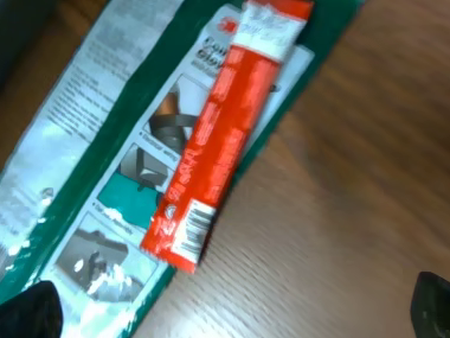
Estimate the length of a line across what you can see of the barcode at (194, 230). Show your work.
True span ~ 3.1 cm
Edges: (185, 256), (204, 204)
Span in pixels = sqrt((204 - 185)**2 + (256 - 204)**2) = 55 px
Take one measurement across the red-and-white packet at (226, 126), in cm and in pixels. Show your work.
True span ~ 2.8 cm
Edges: (200, 115), (247, 136)
Span in pixels = sqrt((247 - 200)**2 + (136 - 115)**2) = 51 px
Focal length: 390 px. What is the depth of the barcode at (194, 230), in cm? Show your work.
Depth = focal length * true span / span in pixels = 390 * 3.1 / 55 = 22.0 cm
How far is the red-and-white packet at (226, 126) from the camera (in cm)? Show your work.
Depth = focal length * true span / span in pixels = 390 * 2.8 / 51 = 21.4 cm
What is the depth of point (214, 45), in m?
0.211
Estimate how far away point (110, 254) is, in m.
0.215
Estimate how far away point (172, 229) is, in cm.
20.8
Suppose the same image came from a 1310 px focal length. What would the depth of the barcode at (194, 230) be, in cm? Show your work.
Depth = focal length * true span / span in pixels = 1310 * 3.1 / 55 = 73.8 cm
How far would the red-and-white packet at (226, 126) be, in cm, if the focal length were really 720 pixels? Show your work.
Depth = focal length * true span / span in pixels = 720 * 2.8 / 51 = 39.5 cm
